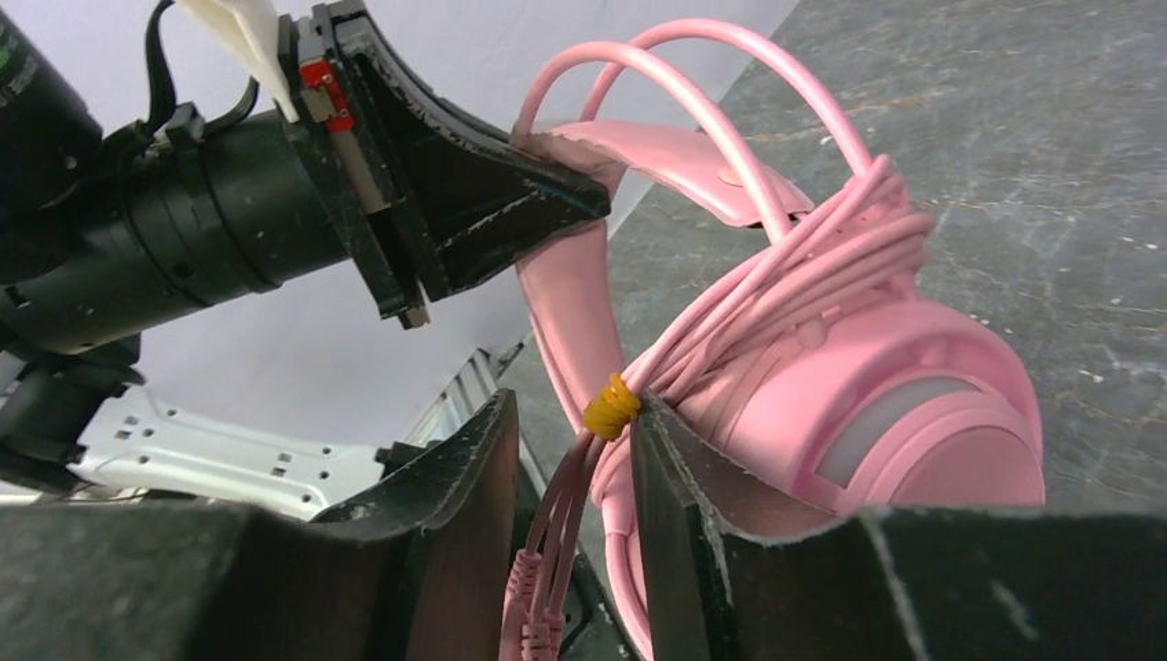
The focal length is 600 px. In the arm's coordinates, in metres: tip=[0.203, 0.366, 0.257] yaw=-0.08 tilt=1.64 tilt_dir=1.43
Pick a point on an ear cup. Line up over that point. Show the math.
Ear cup: pixel (896, 400)
Where the gripper would land: (931, 635)
Error right in the image: about 0.062 m (as if seen from straight overhead; perspective puts the point's pixel left of the landing spot)
Error up in the image: about -0.016 m (as if seen from straight overhead; perspective puts the point's pixel above the landing spot)
Image right, in the arm's axes = (cos(yaw), sin(yaw)) = (cos(-0.08), sin(-0.08)) = (0.997, -0.080)
Image up, in the arm's axes = (-sin(yaw), cos(yaw)) = (0.080, 0.997)
Move = error right * image right + error up * image up = 0.062 * (0.997, -0.080) + (-0.016) * (0.080, 0.997) = (0.061, -0.021) m
New position = tip + move = (0.203, 0.366) + (0.061, -0.021) = (0.264, 0.345) m
Distance to move = sqrt(0.061^2 + (-0.021)^2) = 0.065 m
Already lined up (within 0.02 m)? 0.065 >= 0.02, so no
